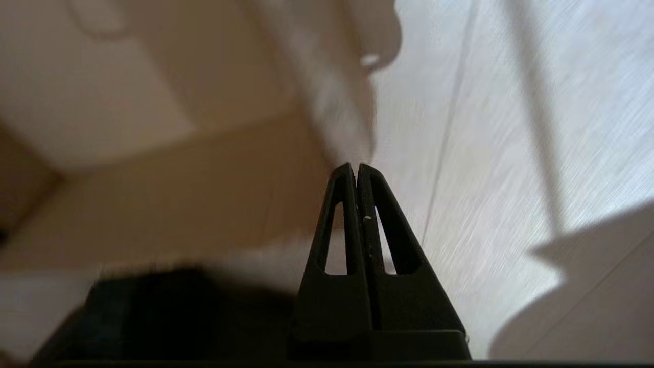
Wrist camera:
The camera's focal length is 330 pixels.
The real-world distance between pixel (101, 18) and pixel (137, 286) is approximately 10.9 inches.
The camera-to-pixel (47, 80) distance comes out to 10.7 inches.
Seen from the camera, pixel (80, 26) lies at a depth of 9.4 inches.
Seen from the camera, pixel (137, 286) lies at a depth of 14.6 inches.
